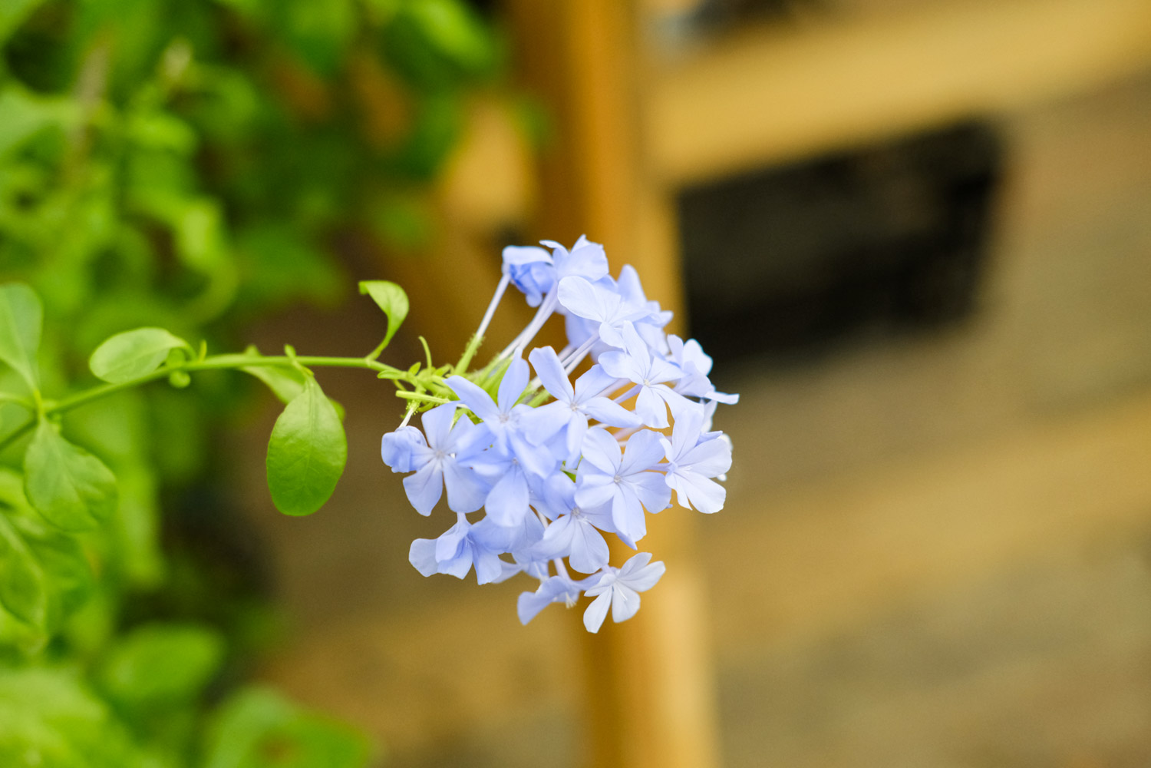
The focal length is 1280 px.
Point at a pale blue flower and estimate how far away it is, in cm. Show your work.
Location: (573, 403)
Opposite edges: (529, 356), (637, 426)
Size in the image = √((637 − 529)² + (426 − 356)²) = 129 px
Real size ≈ 2.8 cm
Depth = focal length × real size / size in the image = 1280 × 2.8 / 129 = 27.8 cm
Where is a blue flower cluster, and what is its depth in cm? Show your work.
Location: (568, 441)
Opposite edges: (520, 617), (638, 276)
Size in the image = √((638 − 520)² + (617 − 276)²) = 361 px
Real size ≈ 8.1 cm
Depth = focal length × real size / size in the image = 1280 × 8.1 / 361 = 28.7 cm
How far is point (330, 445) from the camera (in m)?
0.298
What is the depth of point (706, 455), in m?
0.294
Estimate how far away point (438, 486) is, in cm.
28.4
